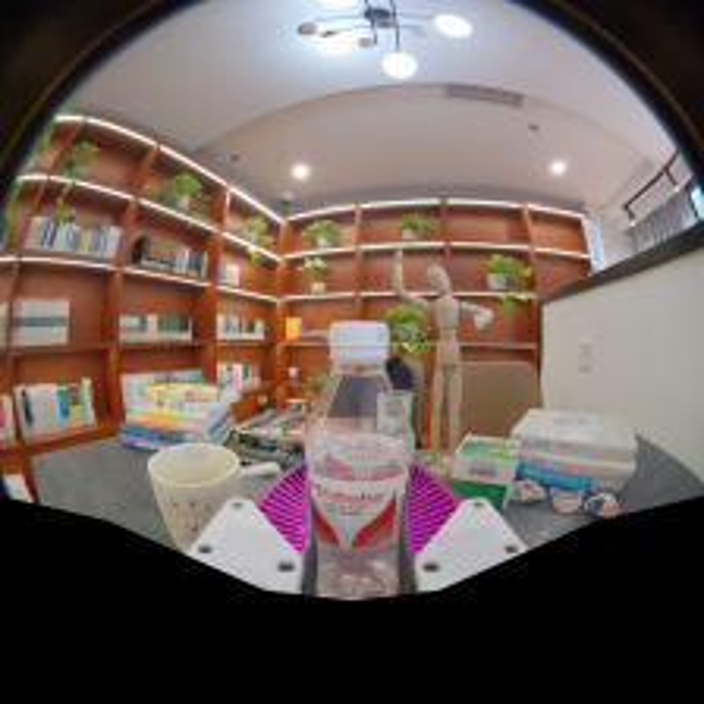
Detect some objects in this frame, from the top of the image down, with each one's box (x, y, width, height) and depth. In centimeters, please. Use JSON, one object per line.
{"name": "green potted plant", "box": [399, 214, 32, 28], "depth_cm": 213.7}
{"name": "green potted plant", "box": [302, 220, 41, 28], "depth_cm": 236.0}
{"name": "stacked book", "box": [132, 236, 75, 41], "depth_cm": 124.2}
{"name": "wooden mannequin figure", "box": [393, 251, 100, 227], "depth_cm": 37.9}
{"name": "green potted plant", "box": [487, 255, 44, 59], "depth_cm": 189.7}
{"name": "green potted plant", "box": [299, 258, 31, 34], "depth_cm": 243.0}
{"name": "stacked book", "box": [220, 261, 19, 25], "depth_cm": 198.1}
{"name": "green potted plant", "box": [387, 305, 44, 53], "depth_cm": 217.8}
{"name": "stacked book", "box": [119, 314, 73, 29], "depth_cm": 123.6}
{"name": "stacked book", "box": [217, 314, 47, 25], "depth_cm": 202.7}
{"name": "beige chair", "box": [462, 361, 82, 76], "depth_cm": 91.3}
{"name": "stacked book", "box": [119, 380, 120, 69], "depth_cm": 44.0}
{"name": "green and white box", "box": [449, 434, 70, 75], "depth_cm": 28.9}
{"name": "white mug", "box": [148, 443, 132, 110], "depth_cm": 21.7}

